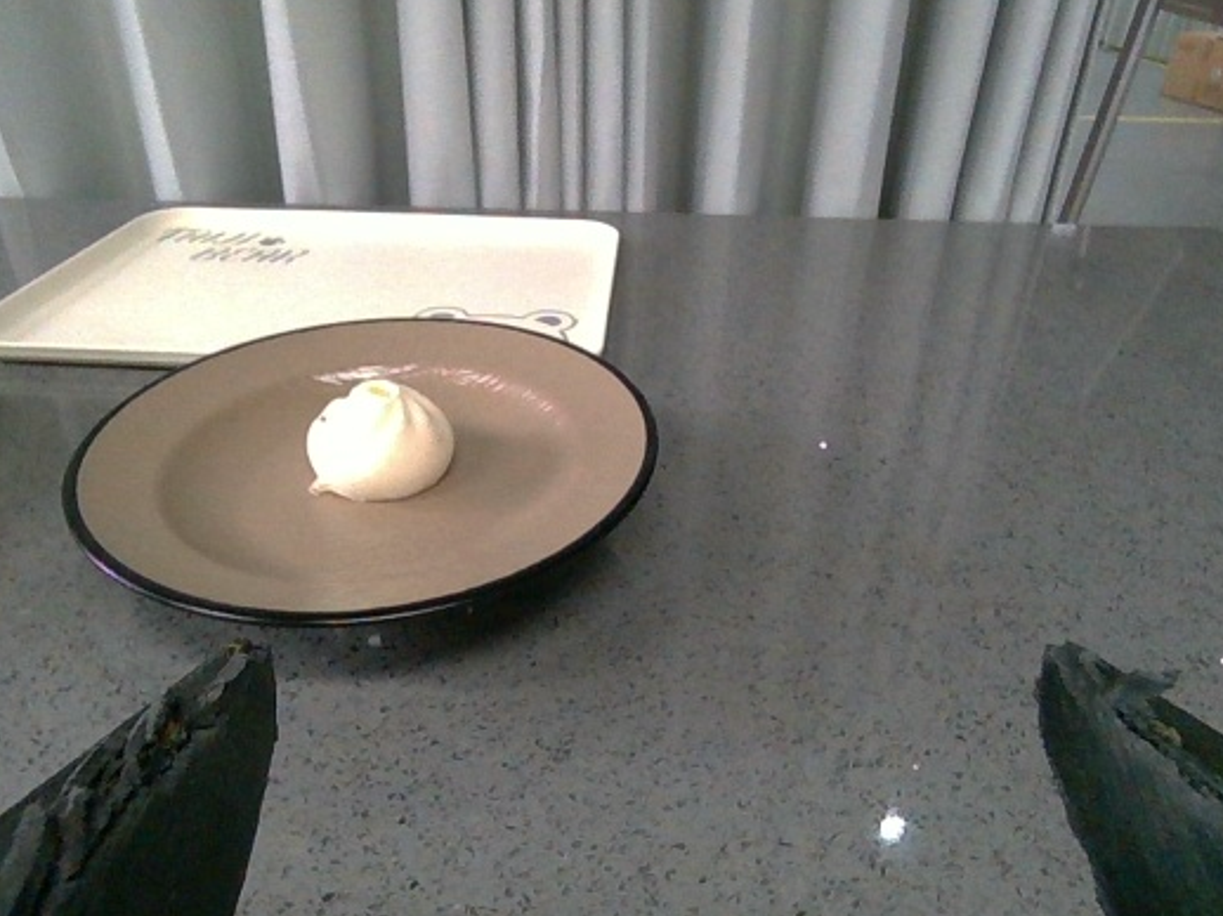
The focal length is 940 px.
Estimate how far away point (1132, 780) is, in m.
0.084
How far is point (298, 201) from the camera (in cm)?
82.5
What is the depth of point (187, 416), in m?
0.400
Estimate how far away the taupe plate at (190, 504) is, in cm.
34.1
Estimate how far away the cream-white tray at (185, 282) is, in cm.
61.4
